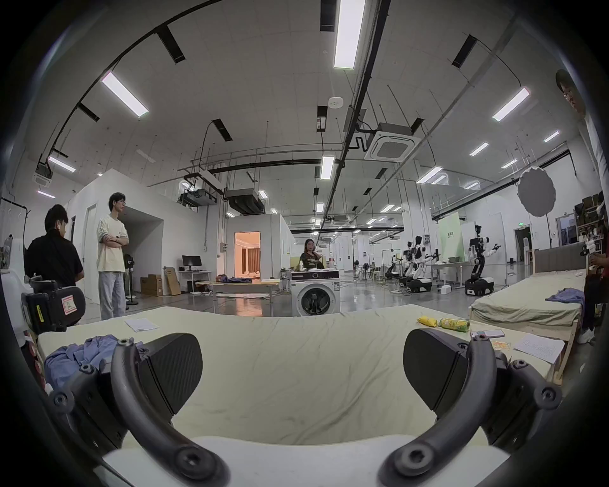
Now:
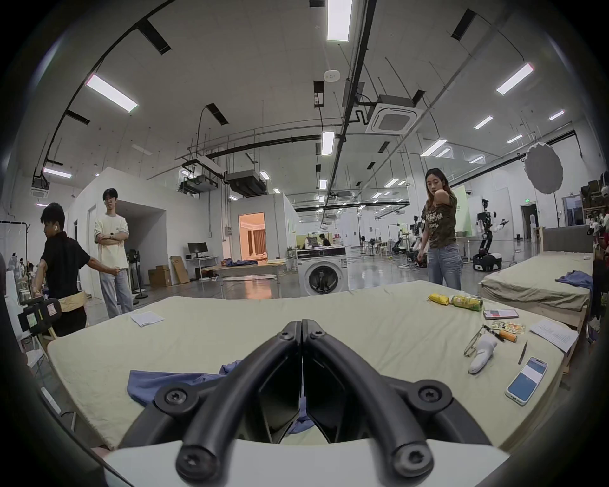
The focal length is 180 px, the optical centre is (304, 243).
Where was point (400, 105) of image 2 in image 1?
[398, 133]
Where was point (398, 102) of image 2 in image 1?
[397, 130]
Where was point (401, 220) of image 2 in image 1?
[395, 245]
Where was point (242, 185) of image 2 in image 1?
[241, 202]
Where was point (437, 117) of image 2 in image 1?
[434, 145]
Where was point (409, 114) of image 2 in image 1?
[407, 142]
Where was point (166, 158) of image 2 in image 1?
[169, 167]
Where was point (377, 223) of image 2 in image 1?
[371, 248]
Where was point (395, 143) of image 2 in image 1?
[392, 170]
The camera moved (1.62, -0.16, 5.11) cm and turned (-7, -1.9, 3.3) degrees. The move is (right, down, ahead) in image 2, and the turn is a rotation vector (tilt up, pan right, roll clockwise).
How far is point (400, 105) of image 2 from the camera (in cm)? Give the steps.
In image 1: (398, 133)
Lens distortion: too large to triangulate
Depth ~ 245.0 cm
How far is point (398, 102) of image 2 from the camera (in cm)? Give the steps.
In image 1: (397, 130)
Lens distortion: too large to triangulate
Depth ~ 246.8 cm
